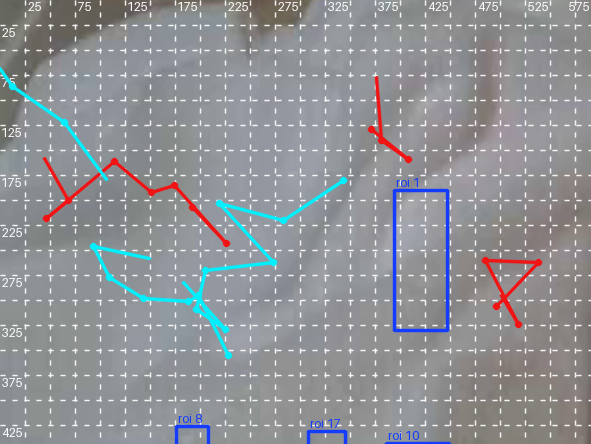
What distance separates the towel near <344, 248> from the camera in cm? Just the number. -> 33.0
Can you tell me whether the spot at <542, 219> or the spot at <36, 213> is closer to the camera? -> spot at <542, 219>
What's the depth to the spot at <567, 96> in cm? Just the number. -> 33.9
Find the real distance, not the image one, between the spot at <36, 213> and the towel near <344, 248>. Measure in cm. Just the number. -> 25.7
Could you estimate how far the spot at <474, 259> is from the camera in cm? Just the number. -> 30.8
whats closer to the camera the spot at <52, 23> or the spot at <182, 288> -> spot at <182, 288>
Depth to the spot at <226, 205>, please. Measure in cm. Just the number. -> 41.0
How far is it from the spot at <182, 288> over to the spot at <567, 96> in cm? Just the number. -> 23.3
